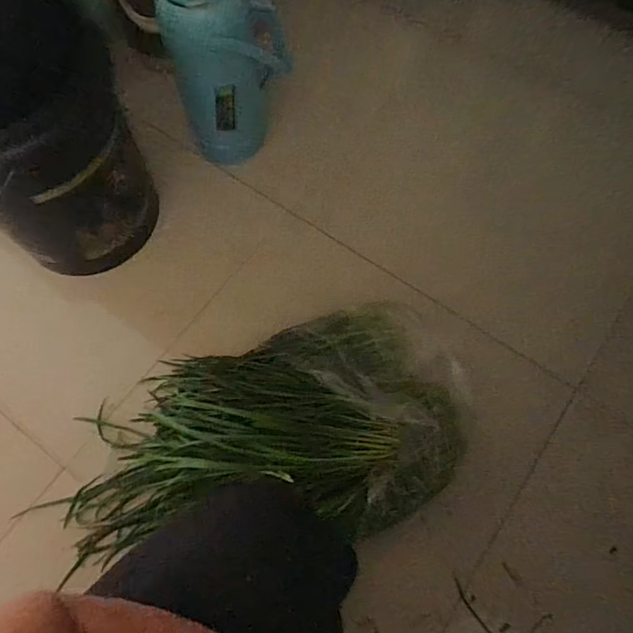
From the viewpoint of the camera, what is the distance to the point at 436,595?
2.403ft

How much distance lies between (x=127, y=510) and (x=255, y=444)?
23.3cm

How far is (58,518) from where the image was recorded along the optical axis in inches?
30.45

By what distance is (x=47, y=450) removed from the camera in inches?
32.17

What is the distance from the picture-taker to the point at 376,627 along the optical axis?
720 mm

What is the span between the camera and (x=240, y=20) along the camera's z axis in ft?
2.612

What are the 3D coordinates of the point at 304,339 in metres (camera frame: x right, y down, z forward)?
(-0.020, 0.037, 0.805)

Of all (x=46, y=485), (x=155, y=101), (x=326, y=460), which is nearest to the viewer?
(x=326, y=460)

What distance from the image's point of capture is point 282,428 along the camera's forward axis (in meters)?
0.724

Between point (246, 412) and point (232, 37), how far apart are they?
60.6 centimetres

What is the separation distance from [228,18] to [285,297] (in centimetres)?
46.1

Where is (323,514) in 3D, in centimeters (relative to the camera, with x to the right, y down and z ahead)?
(1.0, 27.7, 70.0)

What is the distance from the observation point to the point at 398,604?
0.729 metres

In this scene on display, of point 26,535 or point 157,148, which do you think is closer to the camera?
point 26,535

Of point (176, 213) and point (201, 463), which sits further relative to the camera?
point (176, 213)

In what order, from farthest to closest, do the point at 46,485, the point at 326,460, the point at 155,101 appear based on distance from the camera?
the point at 155,101
the point at 46,485
the point at 326,460

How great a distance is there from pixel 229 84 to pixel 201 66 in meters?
0.055

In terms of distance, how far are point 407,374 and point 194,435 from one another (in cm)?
33.7

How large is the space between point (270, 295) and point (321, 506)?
1.241 ft

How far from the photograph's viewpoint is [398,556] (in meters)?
0.744

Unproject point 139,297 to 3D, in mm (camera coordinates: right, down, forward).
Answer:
(-328, -36, 917)

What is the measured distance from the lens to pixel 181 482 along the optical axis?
742 millimetres

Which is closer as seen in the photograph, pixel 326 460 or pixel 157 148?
pixel 326 460
